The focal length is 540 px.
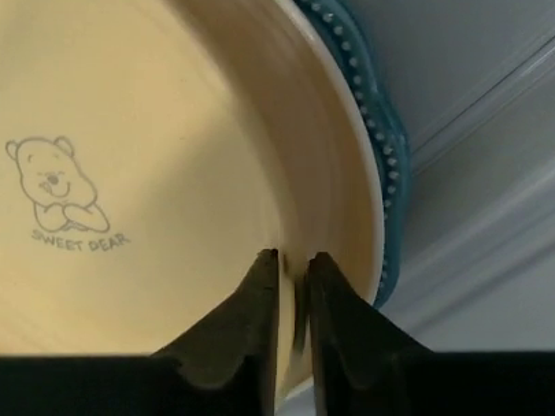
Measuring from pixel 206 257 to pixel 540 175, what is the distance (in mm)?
121

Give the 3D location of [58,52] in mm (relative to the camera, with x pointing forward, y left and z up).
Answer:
(149, 60, 43)

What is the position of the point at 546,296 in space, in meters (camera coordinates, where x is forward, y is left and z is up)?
(0.210, -0.107, -0.035)

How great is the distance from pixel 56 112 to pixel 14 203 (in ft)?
0.144

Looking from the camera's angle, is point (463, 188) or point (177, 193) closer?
point (177, 193)

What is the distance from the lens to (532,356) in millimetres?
34

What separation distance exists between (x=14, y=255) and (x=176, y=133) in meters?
0.091

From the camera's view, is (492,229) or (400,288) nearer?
(492,229)

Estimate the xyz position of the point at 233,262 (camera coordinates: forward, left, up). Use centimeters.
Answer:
(16.6, 1.3, -1.6)

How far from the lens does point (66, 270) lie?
0.194 m

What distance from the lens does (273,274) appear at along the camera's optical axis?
0.126 meters

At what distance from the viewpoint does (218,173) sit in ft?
0.498

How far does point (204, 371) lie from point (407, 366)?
0.129ft

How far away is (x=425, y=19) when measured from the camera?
0.175 meters

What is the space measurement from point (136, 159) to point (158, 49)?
0.115 ft

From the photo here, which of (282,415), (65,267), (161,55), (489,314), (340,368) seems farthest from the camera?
(282,415)

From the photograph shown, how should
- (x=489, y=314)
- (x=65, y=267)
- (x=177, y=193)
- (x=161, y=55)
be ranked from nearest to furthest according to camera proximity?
(x=161, y=55) < (x=177, y=193) < (x=65, y=267) < (x=489, y=314)

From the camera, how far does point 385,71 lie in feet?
0.616

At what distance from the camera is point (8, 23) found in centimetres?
14.9

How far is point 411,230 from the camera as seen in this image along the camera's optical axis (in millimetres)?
214

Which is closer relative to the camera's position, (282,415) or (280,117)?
(280,117)

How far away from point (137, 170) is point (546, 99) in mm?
135

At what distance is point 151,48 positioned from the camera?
0.458 ft
